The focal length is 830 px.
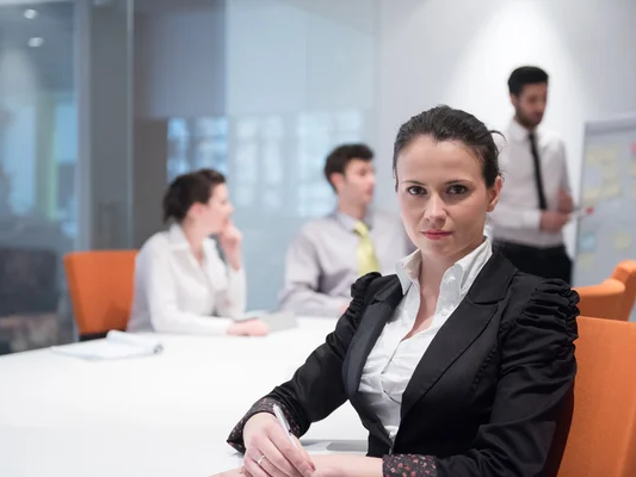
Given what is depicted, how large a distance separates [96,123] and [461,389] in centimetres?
493

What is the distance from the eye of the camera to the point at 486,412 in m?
1.32

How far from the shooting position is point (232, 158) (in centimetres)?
586

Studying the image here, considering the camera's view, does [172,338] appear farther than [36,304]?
No

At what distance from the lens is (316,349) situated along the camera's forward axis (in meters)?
1.63

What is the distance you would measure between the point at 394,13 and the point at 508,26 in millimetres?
792

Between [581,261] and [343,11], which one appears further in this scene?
[343,11]

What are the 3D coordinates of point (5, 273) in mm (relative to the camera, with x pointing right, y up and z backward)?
(-1882, -212, -4993)

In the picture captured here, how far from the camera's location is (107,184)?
5.85 metres

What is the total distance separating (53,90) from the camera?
214 inches

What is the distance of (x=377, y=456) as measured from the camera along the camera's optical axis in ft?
4.80

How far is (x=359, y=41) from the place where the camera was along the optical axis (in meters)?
5.45

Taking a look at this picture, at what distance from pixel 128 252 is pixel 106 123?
2198 mm

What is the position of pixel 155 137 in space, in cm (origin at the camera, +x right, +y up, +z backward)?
(-117, 73, -599)

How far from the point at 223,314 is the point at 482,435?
2766mm

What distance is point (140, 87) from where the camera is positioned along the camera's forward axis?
19.6 ft

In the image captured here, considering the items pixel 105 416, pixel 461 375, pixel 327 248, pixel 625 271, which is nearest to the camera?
pixel 461 375

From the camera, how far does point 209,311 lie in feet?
12.4

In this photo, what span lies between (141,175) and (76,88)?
0.75m

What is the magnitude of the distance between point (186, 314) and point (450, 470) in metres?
2.16

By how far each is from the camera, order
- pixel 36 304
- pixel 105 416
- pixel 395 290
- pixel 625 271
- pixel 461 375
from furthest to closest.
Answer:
pixel 36 304 > pixel 625 271 > pixel 105 416 > pixel 395 290 > pixel 461 375

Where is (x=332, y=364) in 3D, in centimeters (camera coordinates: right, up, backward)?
(3, -24, -160)

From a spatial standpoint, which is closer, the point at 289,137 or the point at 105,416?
the point at 105,416
